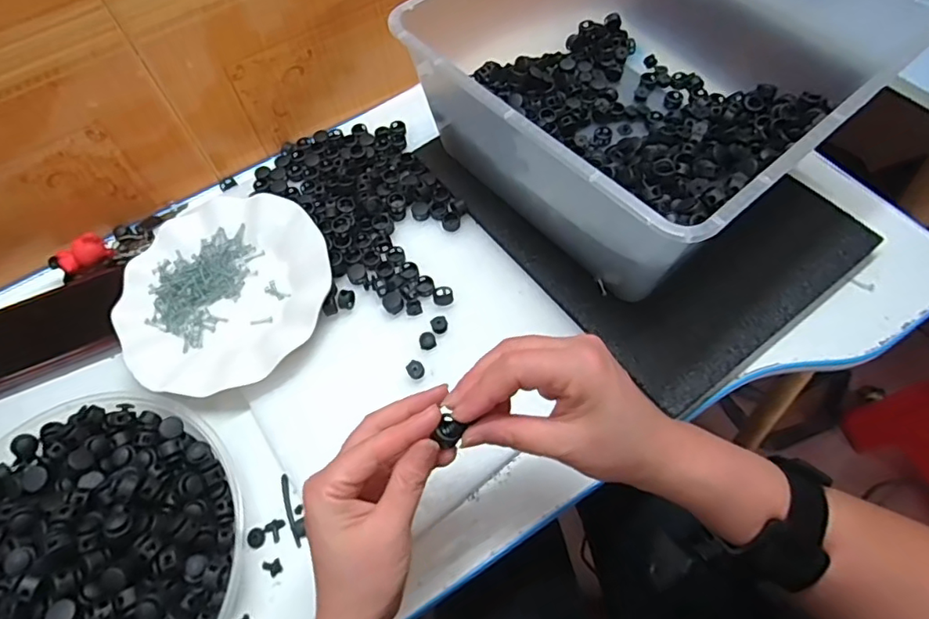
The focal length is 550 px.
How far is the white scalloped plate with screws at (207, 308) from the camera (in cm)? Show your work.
Edges: (120, 294), (328, 294)
Real span ≈ 17.9 cm
Span in the image = 328 - 120 = 208 px
Distance = focal length · real span / span in the image = 550 · 17.9 / 208 = 47.3 cm
